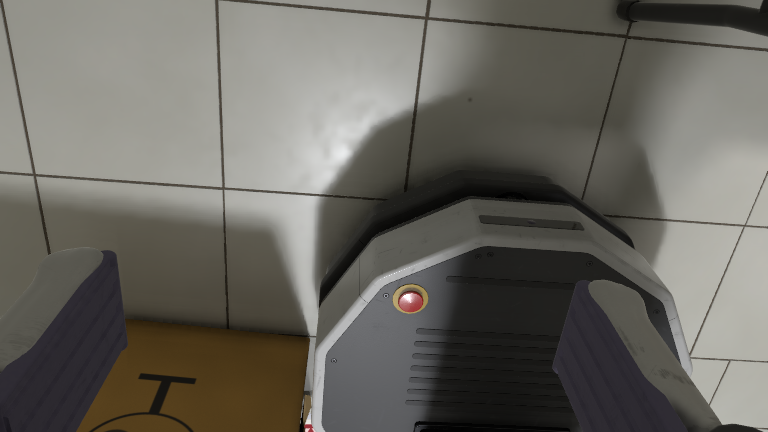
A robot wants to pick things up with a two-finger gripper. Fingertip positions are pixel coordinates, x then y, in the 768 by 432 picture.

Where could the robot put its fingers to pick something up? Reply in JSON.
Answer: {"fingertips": [[389, 300], [431, 296]]}

